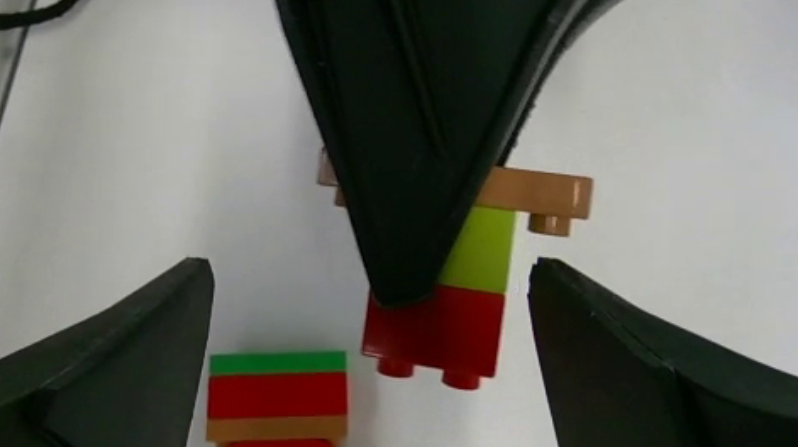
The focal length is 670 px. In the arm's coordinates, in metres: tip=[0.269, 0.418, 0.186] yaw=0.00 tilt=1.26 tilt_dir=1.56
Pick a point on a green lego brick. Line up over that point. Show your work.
Green lego brick: at (476, 266)
Going straight down, the gripper lands at: (369, 277)
Offset right in the picture ≈ 0.024 m
Offset up in the picture ≈ 0.003 m
Picture right, in the arm's axes = (cos(yaw), sin(yaw)) = (cos(0.00), sin(0.00)) = (1.000, 0.000)
Picture up, in the arm's axes = (-sin(yaw), cos(yaw)) = (0.000, 1.000)
Move = offset right × picture right + offset up × picture up = 0.024 × (1.000, 0.000) + 0.003 × (0.000, 1.000) = (0.024, 0.003) m
New position = tip + move = (0.269, 0.418) + (0.024, 0.003) = (0.293, 0.421) m
Length of the move = √(0.024² + 0.003²) = 0.024 m
Lined up before moving (within 0.02 m)? 0.024 ≥ 0.02, so no
